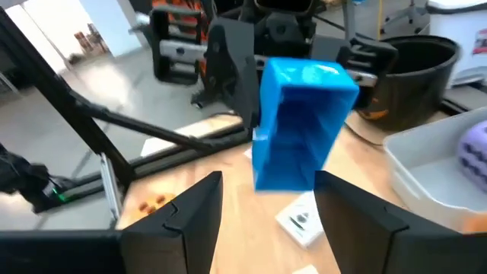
**Question:** The distance from the gripper fingertips to the blue plastic brick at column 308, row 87 is what?
**Answer:** about 0.043 meters

